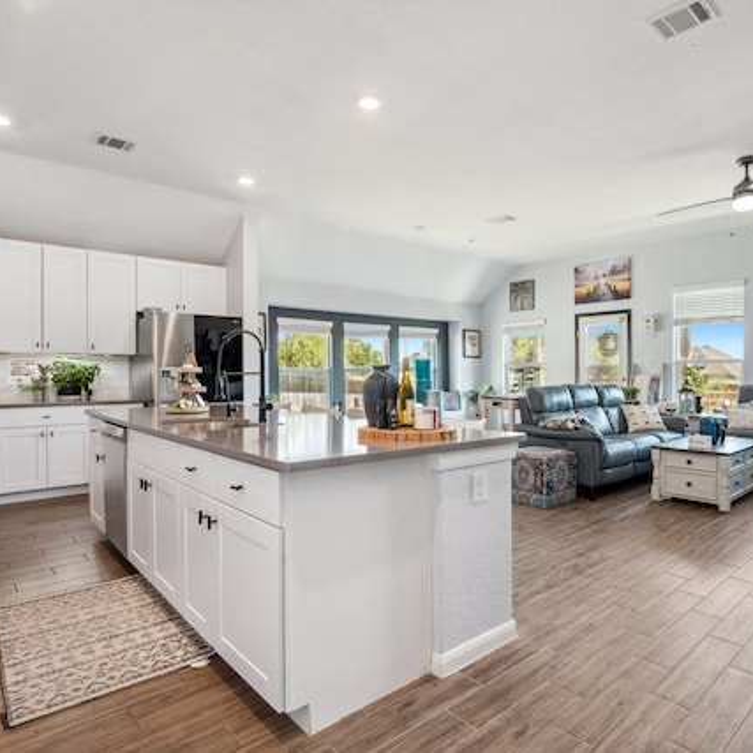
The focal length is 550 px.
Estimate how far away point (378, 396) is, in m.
2.37
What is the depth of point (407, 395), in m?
2.39
